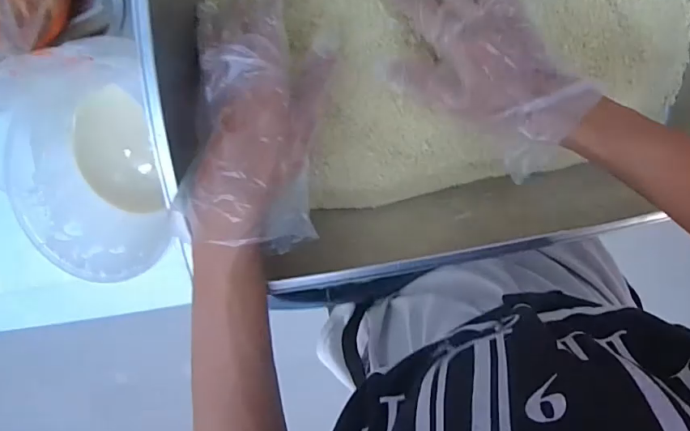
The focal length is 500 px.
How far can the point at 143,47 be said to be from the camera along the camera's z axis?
0.301 m

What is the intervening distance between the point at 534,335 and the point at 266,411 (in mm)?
202

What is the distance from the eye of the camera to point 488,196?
1.397 ft

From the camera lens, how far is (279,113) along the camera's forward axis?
332 mm

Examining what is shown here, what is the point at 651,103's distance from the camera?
1.491ft

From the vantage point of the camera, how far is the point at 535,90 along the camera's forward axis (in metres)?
0.368

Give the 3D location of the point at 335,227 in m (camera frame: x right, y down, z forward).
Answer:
(-0.008, 0.010, 0.420)

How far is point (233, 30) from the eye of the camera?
1.163ft

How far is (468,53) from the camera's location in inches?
14.21

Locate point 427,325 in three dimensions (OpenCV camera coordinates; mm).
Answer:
(75, 104, 458)

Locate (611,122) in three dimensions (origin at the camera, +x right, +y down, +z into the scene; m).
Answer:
(0.195, -0.069, 0.324)

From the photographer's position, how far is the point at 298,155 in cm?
33.9

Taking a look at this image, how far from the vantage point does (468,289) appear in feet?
1.495
